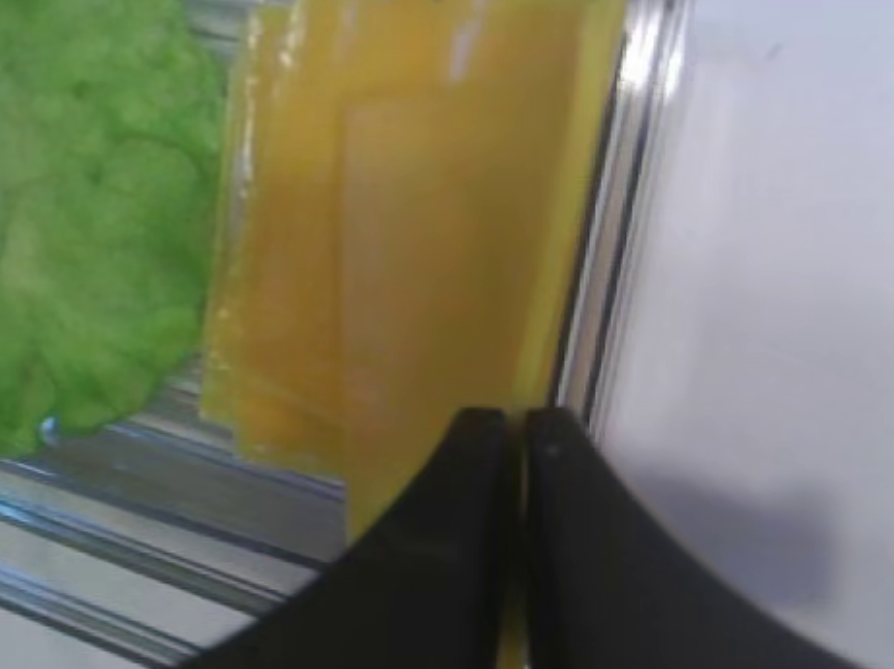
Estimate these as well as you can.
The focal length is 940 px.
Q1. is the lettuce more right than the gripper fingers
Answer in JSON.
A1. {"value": false}

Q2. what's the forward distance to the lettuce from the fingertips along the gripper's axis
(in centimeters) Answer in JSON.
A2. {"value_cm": 9.9}

